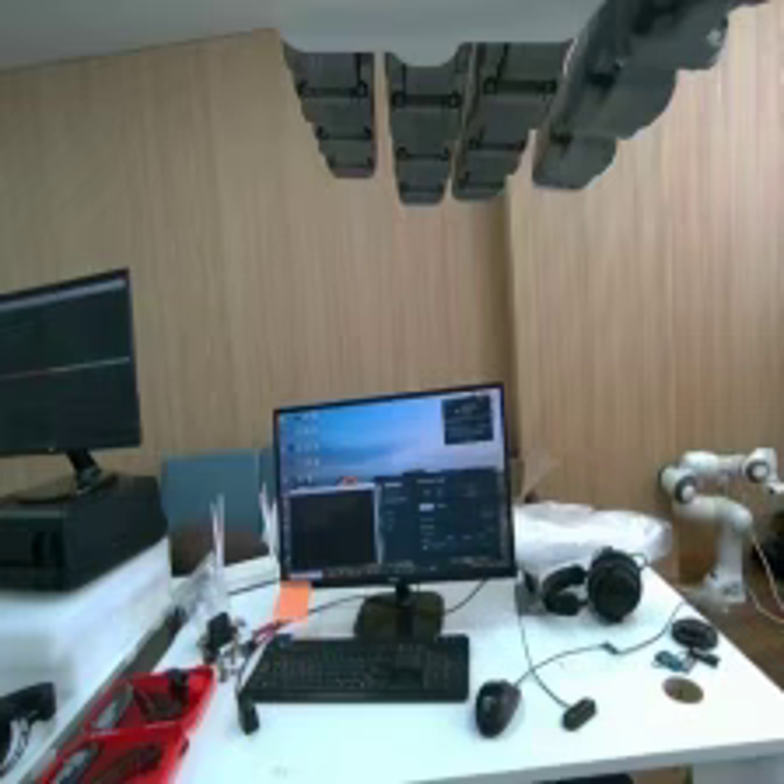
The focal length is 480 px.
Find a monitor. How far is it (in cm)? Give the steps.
Location: (404, 491)
Opposite edges: (280, 506), (510, 488)
Apparent size = sqrt((510 - 280)^2 + (506 - 488)^2) = 231 px
Physical size: about 53.4 cm
Distance from the camera = focal length * physical size / apparent size = 480 * 53.4 / 231 = 111.0 cm
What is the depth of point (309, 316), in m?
2.713
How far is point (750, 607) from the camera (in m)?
2.479
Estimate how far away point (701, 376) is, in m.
2.592
